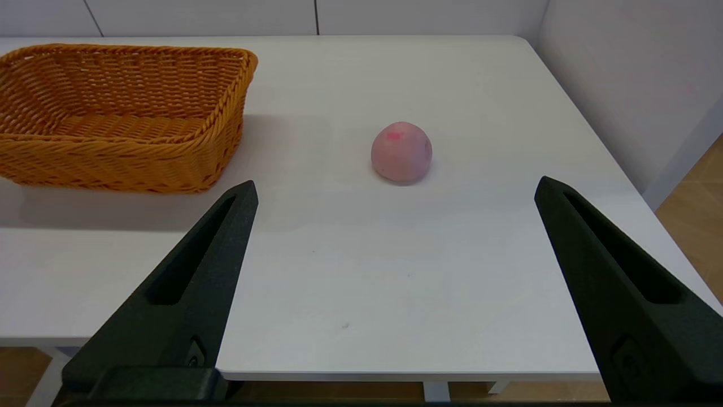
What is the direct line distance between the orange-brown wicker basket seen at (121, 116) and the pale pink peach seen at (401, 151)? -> 37.2 cm
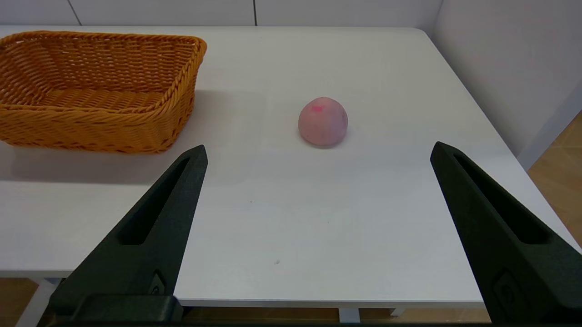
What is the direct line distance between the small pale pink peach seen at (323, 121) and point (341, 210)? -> 11.2 cm
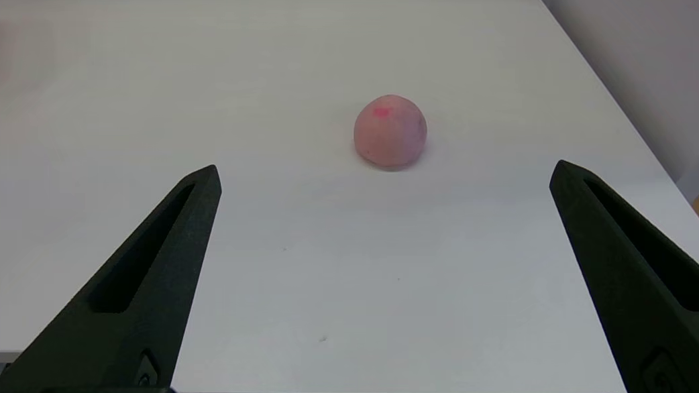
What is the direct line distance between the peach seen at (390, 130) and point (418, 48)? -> 23.3 cm
